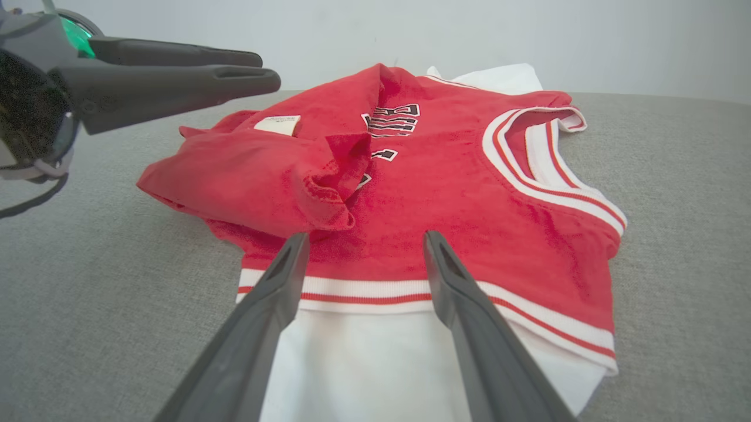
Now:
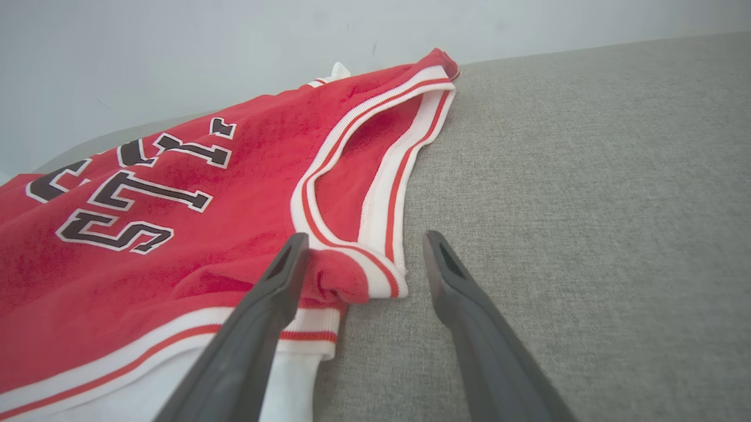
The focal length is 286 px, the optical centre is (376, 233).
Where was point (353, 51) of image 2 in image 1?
[377, 59]
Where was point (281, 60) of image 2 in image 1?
[312, 56]
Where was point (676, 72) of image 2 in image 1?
[629, 119]
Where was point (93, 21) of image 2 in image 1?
out of view
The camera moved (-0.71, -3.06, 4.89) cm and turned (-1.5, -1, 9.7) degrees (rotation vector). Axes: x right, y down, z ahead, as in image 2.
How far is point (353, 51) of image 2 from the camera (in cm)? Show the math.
In image 1: (377, 59)
Lens distortion: small
With the camera's turn undone = (377, 59) rotated by (1.5, 1, -9.7) degrees = (352, 51)
Shift in x = 352 − 353 = -1 px, too small to triangulate
Estimated depth ≈ 45.2 cm
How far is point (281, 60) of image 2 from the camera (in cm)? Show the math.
In image 1: (312, 56)
Lens distortion: small
With the camera's turn undone = (312, 56) rotated by (1.5, 1, -9.7) degrees = (286, 60)
Shift in x = 286 − 281 = 5 px, too small to triangulate
Estimated depth ≈ 47.5 cm
